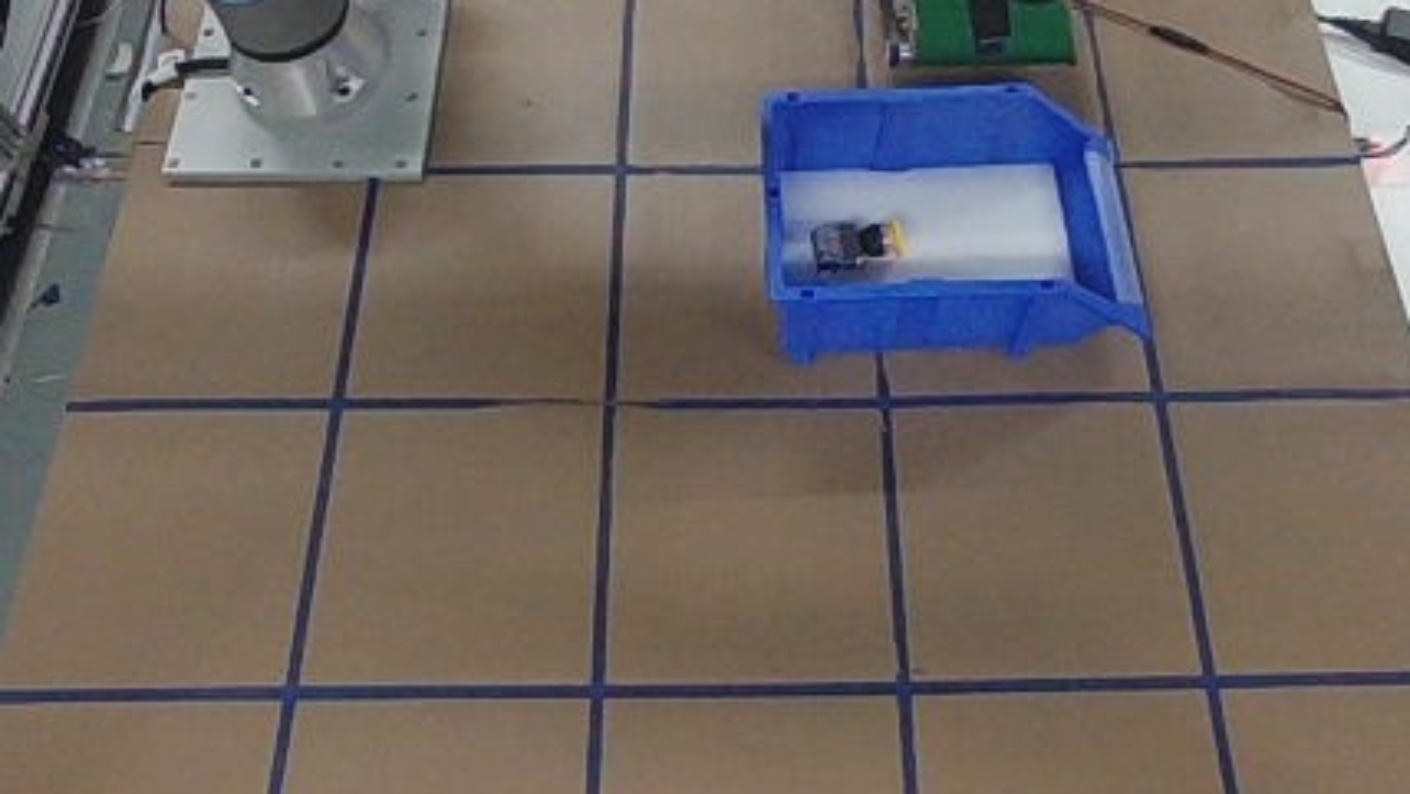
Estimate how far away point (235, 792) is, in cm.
91.0
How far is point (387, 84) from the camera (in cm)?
121.7
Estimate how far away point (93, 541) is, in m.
1.004
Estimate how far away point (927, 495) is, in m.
1.018
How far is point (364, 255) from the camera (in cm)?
113.5
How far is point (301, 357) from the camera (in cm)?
108.6
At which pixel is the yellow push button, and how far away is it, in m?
(835, 245), 1.073 m
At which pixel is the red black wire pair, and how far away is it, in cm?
(1151, 28), 126.3 cm
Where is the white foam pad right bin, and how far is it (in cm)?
(963, 225), 109.8 cm
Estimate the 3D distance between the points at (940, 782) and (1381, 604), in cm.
38.3
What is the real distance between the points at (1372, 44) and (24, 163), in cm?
199.7
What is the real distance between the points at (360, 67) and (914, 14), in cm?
54.2
